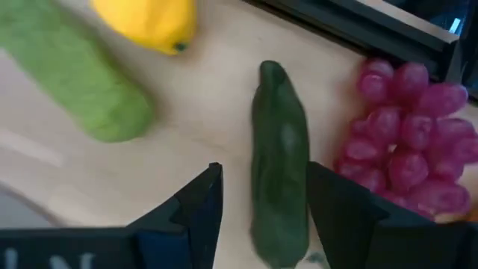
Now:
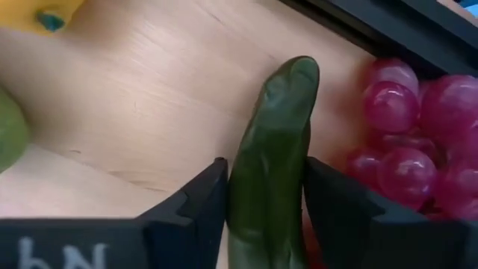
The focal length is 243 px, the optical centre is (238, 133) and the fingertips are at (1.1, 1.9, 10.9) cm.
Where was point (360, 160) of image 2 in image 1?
[358, 122]
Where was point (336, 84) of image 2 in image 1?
[343, 77]
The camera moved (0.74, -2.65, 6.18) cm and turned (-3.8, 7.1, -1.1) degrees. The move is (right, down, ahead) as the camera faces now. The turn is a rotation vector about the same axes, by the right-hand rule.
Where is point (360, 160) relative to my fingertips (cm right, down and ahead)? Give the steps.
In image 1: (358, 122)
Lens distortion: small
With the camera's turn undone = (358, 122) rotated by (3.8, -7.1, 1.1) degrees = (323, 109)
Parallax in y = 109 - 160 = -51 px
Pixels from centre = 109 - 133 = -24 px
Depth = (focal length * move down - pixels from centre * move ahead) / parallax = (243 * (-2.65) - (-24) * 6.18) / (-51) = (-643.95 - (-148.32)) / (-51) = -495.63 / (-51) = 9.7 cm
Right of the camera = (x - centre x) * depth / focal length = (360 - 238) * 9.7 / 243 = 4.9 cm
Down from the camera = (y - centre y) * depth / focal length = (160 - 133) * 9.7 / 243 = 1.1 cm
From the fingertips = (right, down, depth) - fingertips = (4.9, 1.1, 9.7) - (1.1, 1.9, 10.9) = (3.8, -0.8, -1.2) cm
Between the fingers? maybe
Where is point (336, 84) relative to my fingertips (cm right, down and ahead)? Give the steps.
In image 1: (343, 77)
Lens distortion: small
With the camera's turn undone = (343, 77) rotated by (3.8, -7.1, 1.1) degrees = (312, 64)
Parallax in x = 312 - 336 = -24 px
Pixels from centre = 312 - 238 = 74 px
Depth = (focal length * move right - pixels from centre * move ahead) / parallax = (243 * 0.74 - 74 * 6.18) / (-24) = (179.82 - 457.32) / (-24) = -277.5 / (-24) = 11.6 cm
Right of the camera = (x - centre x) * depth / focal length = (336 - 238) * 11.6 / 243 = 4.7 cm
Down from the camera = (y - centre y) * depth / focal length = (84 - 133) * 11.6 / 243 = -2.3 cm
From the fingertips = (right, down, depth) - fingertips = (4.7, -2.3, 11.6) - (1.1, 1.9, 10.9) = (3.6, -4.2, 0.7) cm
Between the fingers? no
